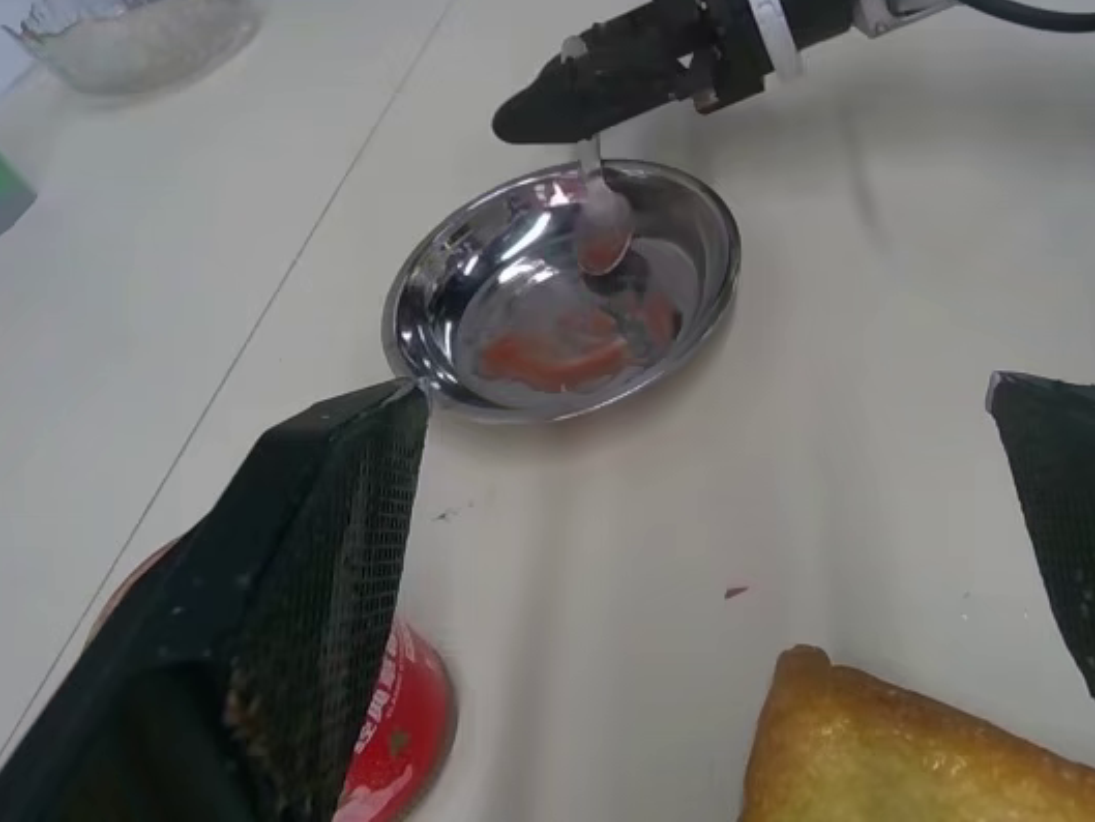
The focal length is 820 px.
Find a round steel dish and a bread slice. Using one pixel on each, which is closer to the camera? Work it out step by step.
Round steel dish: at (512, 336), depth ≈ 32.1 cm
Bread slice: at (853, 748), depth ≈ 17.8 cm
Compare the depths: 17.8 < 32.1
Closer to the camera: bread slice
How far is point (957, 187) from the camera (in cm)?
32.8
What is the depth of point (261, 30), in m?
0.647
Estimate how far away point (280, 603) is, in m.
0.061
